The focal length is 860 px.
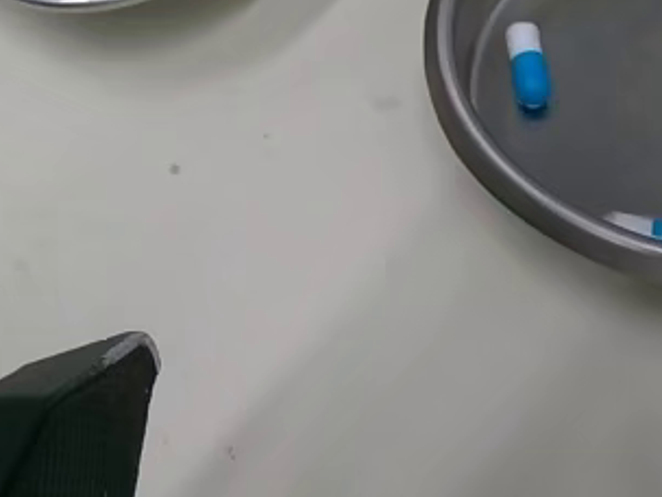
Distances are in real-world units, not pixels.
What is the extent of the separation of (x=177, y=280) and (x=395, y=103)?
2.53 inches

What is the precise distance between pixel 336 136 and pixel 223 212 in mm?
31

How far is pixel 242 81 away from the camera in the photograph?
21.1cm

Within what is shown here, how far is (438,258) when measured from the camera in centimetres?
18.2

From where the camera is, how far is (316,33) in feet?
0.693

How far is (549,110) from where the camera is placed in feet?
0.593

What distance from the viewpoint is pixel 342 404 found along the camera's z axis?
0.175 meters

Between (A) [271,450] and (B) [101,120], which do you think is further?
(B) [101,120]

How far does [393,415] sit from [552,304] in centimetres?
4.0

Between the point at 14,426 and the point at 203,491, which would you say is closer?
the point at 14,426

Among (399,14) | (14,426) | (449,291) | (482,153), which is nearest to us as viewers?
(14,426)

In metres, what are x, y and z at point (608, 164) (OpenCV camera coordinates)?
(0.057, -0.017, 0.174)

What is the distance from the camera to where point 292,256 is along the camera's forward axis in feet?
0.625

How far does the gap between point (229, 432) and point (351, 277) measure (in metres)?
0.042

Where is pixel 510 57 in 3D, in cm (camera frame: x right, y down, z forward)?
(3.9, -4.1, 18.5)

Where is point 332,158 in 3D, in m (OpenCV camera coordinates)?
(0.000, -0.020, 0.197)

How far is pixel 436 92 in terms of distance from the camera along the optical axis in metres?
0.166

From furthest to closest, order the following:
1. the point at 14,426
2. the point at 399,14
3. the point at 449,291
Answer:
the point at 399,14 > the point at 449,291 > the point at 14,426

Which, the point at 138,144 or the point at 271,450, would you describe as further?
the point at 138,144

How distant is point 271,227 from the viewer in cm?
19.4

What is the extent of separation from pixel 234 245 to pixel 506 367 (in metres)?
0.067

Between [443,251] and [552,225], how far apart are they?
3.7 centimetres

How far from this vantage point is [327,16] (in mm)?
212
